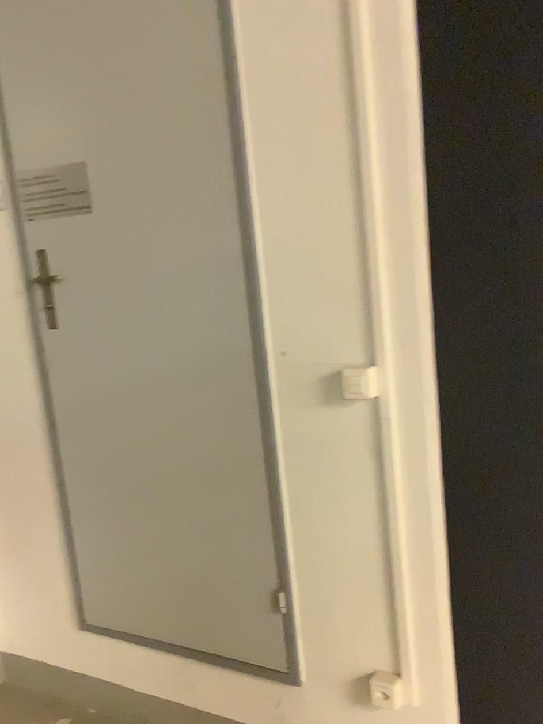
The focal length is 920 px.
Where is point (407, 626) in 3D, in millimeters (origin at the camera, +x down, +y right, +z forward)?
(639, 329, 2201)

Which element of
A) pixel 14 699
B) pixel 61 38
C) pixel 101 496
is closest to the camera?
pixel 61 38

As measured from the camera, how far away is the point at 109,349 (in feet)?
8.44

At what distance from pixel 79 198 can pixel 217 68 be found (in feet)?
1.87

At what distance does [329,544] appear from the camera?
2.30 m

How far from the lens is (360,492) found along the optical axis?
7.27 feet

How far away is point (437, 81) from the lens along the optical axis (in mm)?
1934

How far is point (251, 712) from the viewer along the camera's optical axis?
2.57 m

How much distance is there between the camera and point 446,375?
2047 mm

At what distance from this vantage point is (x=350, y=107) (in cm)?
203

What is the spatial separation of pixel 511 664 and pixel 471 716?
187 mm

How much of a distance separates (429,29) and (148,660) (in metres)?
1.93

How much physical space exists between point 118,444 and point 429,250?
1.10 m

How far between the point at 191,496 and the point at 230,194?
2.71 ft

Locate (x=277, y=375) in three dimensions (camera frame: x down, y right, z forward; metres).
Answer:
(0.03, 0.02, 2.29)

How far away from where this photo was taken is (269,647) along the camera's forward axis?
2.45 metres

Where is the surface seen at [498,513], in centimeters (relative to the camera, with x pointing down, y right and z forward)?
(34, 50, 203)

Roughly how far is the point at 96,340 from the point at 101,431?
0.88ft

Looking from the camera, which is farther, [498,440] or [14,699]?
[14,699]

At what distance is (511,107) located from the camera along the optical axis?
1857 mm

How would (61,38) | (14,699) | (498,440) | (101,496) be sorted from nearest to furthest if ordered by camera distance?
(498,440), (61,38), (101,496), (14,699)
